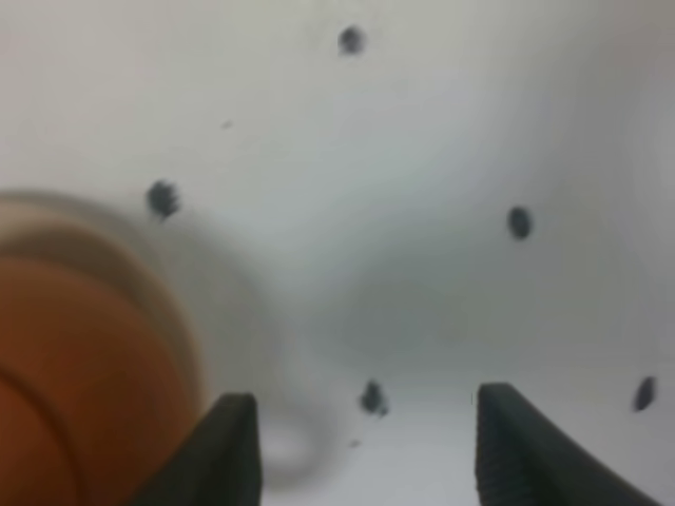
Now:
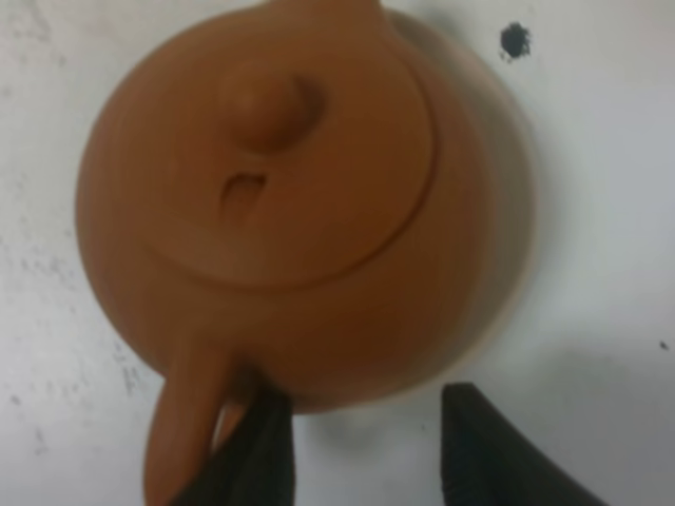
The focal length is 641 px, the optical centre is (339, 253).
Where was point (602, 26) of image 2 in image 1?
[241, 168]
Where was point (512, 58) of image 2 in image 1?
[165, 216]
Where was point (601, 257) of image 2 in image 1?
[289, 382]
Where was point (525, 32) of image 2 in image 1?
[168, 190]
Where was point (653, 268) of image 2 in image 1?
[335, 378]
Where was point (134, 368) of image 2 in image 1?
out of view
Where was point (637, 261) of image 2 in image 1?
[320, 376]
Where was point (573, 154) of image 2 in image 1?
[242, 296]
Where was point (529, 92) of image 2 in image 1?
[187, 247]
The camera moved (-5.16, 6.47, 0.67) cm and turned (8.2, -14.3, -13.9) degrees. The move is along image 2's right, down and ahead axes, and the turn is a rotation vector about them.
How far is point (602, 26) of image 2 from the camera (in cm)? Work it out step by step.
Match in image 1: (241, 168)
Lens distortion: small
With the camera's turn undone = (241, 168) rotated by (-8.2, 14.3, 13.9) degrees = (413, 259)
Parallax in y = 259 - 26 = 233 px
Pixels from centre = 259 - 253 = 6 px
Depth = (focal length * move down - pixels from centre * move ahead) / parallax = (641 * 6.47 - 6 * 0.67) / 233 = (4147.27 - 4.02) / 233 = 4143.25 / 233 = 17.8 cm
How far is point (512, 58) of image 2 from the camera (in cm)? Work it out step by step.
Match in image 1: (165, 216)
Lens distortion: small
With the camera's turn undone = (165, 216) rotated by (-8.2, 14.3, 13.9) degrees = (330, 287)
Parallax in y = 287 - 58 = 229 px
Pixels from centre = 287 - 253 = 34 px
Depth = (focal length * move down - pixels from centre * move ahead) / parallax = (641 * 6.47 - 34 * 0.67) / 229 = (4147.27 - 22.78) / 229 = 4124.49 / 229 = 18.0 cm
